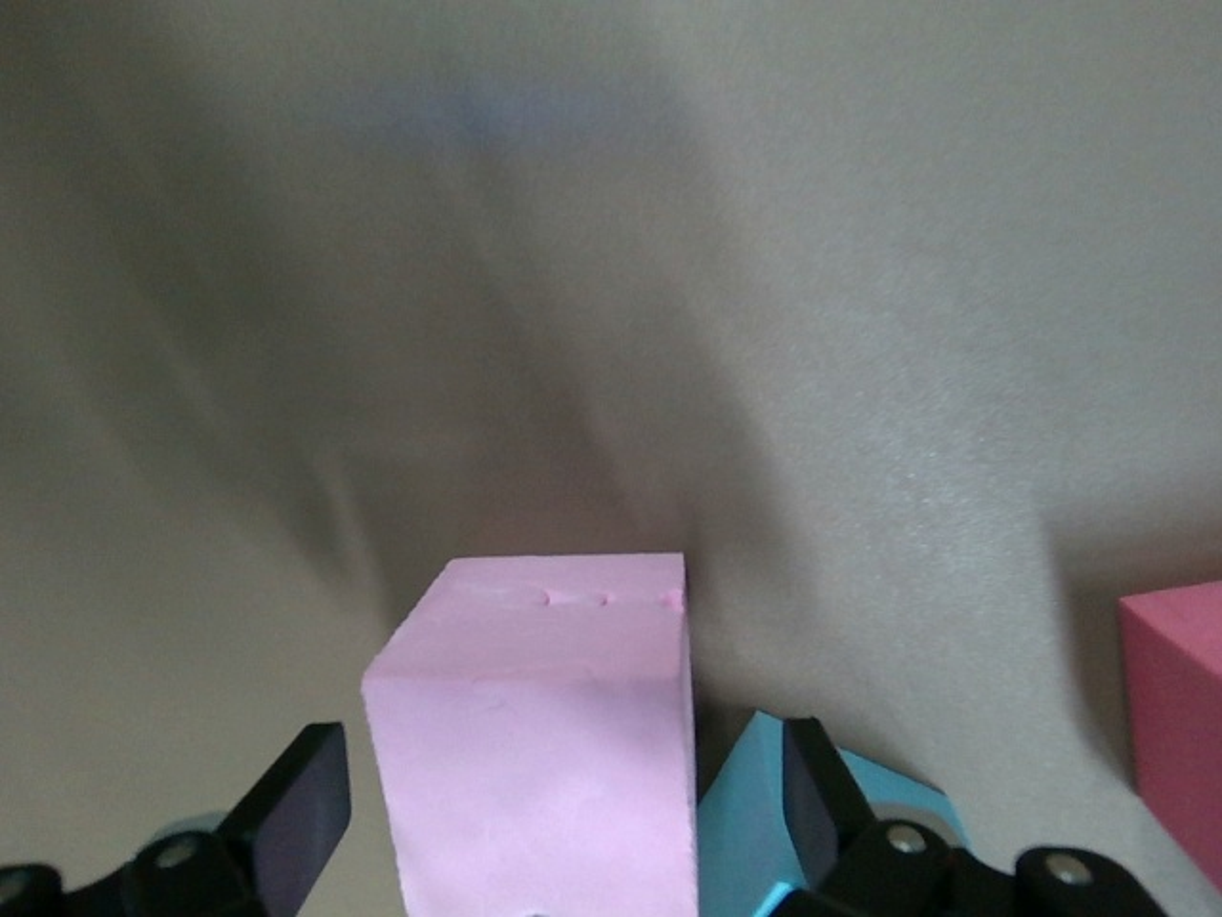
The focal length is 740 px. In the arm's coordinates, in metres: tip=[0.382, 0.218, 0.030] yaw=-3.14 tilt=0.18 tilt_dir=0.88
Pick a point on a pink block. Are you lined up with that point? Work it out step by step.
Pink block: at (539, 734)
Spot straight below the gripper: (566, 730)
Gap right in the picture ≈ 0.000 m
Gap up in the picture ≈ 0.017 m
Picture right, in the arm's axes = (cos(yaw), sin(yaw)) = (cos(-3.14), sin(-3.14)) = (-1.000, -0.002)
Picture up, in the arm's axes = (-sin(yaw), cos(yaw)) = (0.002, -1.000)
Move = gap right · picture right + gap up · picture up = 0.000 · (-1.000, -0.002) + 0.017 · (0.002, -1.000) = (0.000, -0.017) m
Target = tip + move = (0.382, 0.218) + (0.000, -0.017) = (0.382, 0.201) m
Distance to move = √(0.000² + (-0.017)²) = 0.017 m
Lined up (within 0.02 m)? 0.017 < 0.02, so yes
